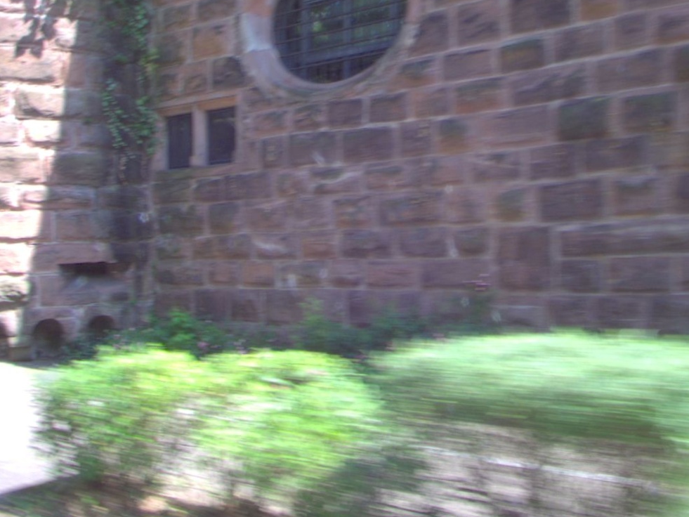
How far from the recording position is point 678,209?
21.3 ft

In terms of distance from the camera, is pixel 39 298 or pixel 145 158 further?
pixel 145 158

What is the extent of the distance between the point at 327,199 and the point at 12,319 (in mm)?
4701

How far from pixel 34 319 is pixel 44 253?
889 mm

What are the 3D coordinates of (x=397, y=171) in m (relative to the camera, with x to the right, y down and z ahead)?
(0.66, -1.00, 8.28)

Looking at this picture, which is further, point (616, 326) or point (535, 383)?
point (616, 326)

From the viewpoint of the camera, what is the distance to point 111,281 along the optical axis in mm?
10699

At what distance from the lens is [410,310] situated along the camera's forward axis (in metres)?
8.18

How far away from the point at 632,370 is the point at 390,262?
3591 mm

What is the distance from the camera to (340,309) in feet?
28.8

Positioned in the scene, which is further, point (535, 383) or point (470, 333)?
point (470, 333)

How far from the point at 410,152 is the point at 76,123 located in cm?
505

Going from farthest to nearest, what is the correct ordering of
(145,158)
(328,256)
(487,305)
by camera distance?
(145,158) > (328,256) > (487,305)

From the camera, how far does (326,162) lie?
892 cm

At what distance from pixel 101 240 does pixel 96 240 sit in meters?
0.07

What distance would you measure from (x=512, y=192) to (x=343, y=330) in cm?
252

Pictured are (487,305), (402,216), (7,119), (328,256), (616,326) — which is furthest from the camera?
(7,119)

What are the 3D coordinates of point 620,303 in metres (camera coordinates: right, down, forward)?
(2.81, 0.44, 6.81)

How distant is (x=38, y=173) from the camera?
32.7 feet

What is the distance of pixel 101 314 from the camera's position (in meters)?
10.3

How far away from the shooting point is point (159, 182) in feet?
35.5

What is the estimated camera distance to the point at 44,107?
9958 mm

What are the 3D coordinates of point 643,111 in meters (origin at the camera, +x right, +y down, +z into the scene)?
(2.95, -1.40, 6.64)
